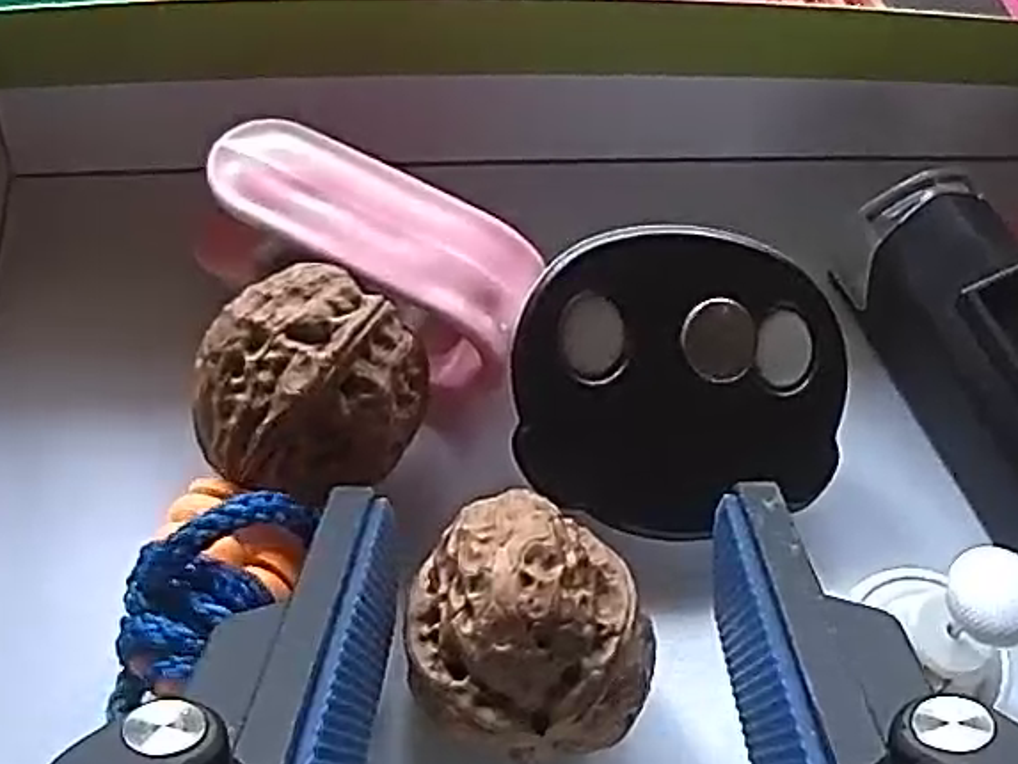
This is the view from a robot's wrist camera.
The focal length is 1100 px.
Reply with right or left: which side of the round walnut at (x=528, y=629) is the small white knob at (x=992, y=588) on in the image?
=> right
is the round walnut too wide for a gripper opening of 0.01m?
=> yes
